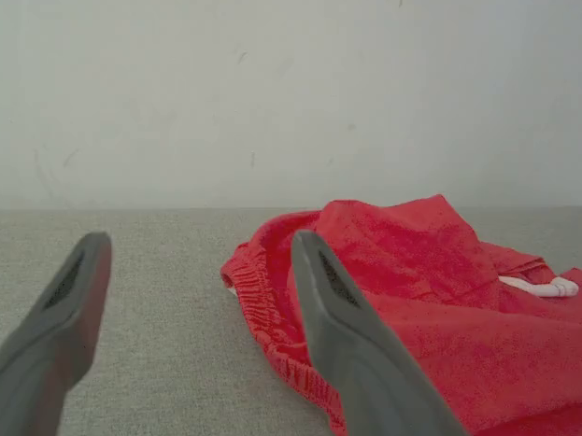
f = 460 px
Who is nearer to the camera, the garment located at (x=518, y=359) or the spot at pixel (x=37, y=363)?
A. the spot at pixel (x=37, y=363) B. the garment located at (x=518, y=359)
A
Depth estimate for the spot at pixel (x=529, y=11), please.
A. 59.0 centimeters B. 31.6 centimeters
A
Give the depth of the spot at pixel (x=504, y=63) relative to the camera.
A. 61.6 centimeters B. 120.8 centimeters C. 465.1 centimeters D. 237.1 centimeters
A
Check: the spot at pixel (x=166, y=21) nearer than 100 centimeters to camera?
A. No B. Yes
B
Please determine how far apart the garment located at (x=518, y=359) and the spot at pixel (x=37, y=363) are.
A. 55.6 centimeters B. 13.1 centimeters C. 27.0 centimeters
C
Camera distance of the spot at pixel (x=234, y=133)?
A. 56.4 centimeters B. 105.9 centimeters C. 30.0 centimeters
A
